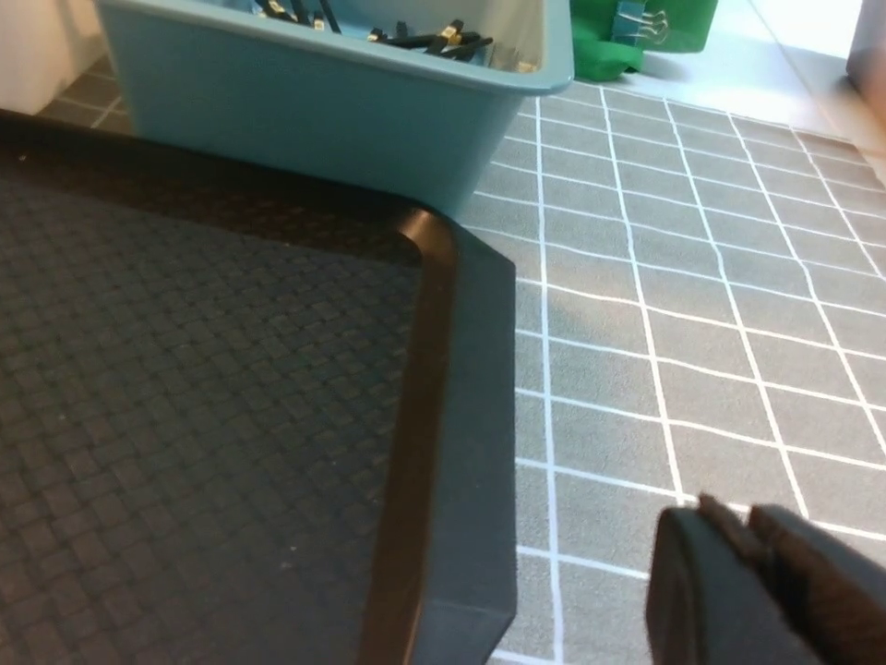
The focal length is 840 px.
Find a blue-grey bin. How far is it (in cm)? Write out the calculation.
Position in the image: (273, 93)
Opposite edges: (129, 107), (518, 107)
Size in pixels = 518 - 129 = 389 px
Real size ≈ 18.4 cm
Depth = focal length · real size / size in pixels = 840 · 18.4 / 389 = 39.7 cm
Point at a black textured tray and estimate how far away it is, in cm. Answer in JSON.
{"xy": [162, 347], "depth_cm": 30.7}
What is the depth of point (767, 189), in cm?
55.3
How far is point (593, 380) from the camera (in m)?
0.350
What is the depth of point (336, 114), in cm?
38.4
